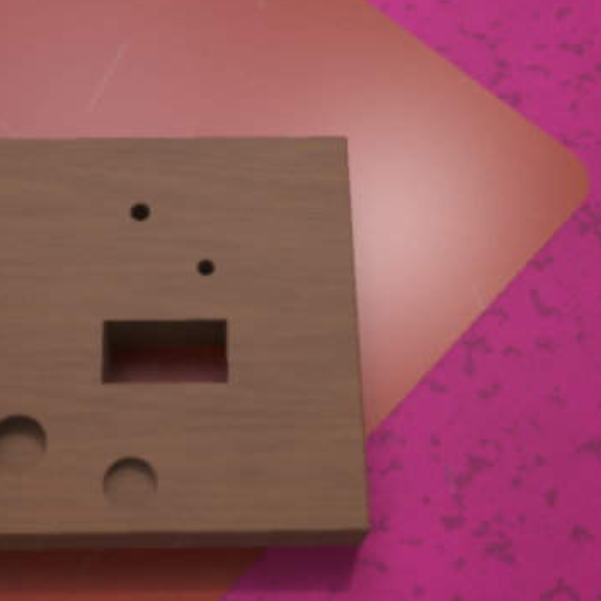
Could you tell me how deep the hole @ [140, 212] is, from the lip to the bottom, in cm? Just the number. 0.7
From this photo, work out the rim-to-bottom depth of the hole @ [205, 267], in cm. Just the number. 0.6
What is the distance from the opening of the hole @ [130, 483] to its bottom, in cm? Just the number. 0.3
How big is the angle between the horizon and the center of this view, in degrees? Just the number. 66
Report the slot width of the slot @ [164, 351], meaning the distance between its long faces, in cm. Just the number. 1.6
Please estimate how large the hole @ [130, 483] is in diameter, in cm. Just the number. 1.2
